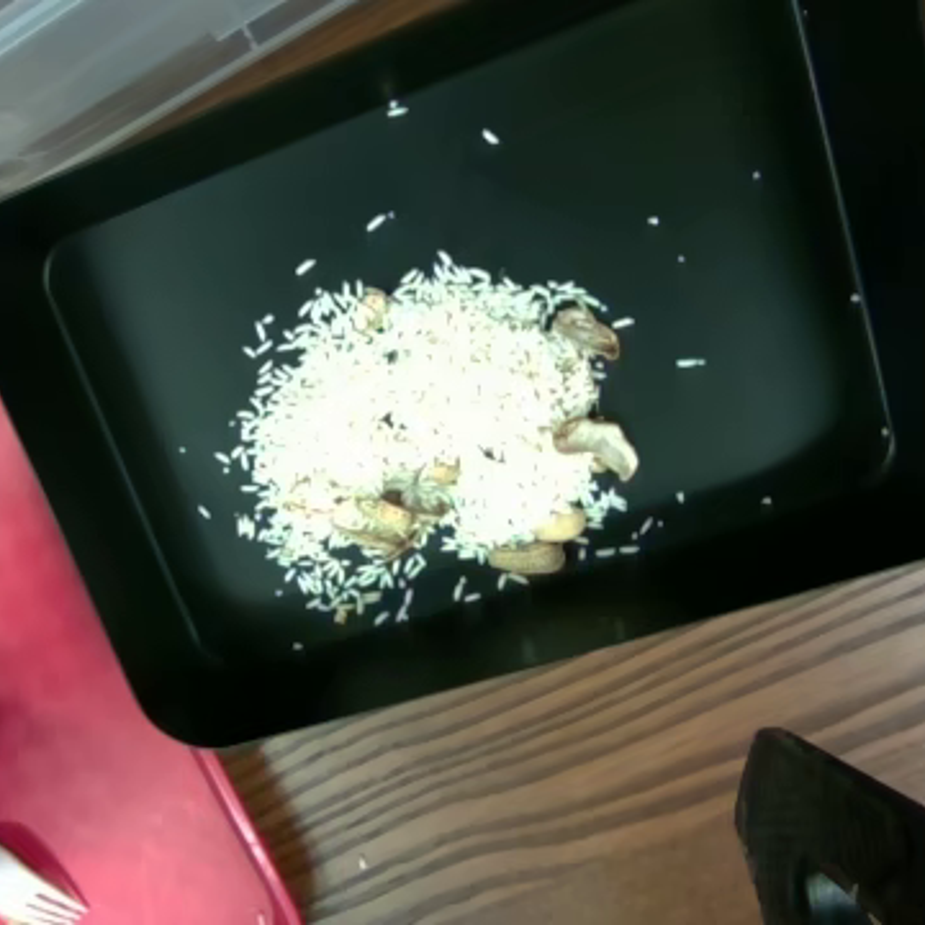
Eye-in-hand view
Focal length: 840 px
The gripper needs to line up with the black tray at column 810, row 515; what side-to-side move does that take?
a) 15.4 cm right
b) 15.4 cm left
a

Along the gripper's pointing direction, how far is the fingertip plane from the black tray at column 810, row 515?
a) 10.3 cm
b) 17.0 cm
b

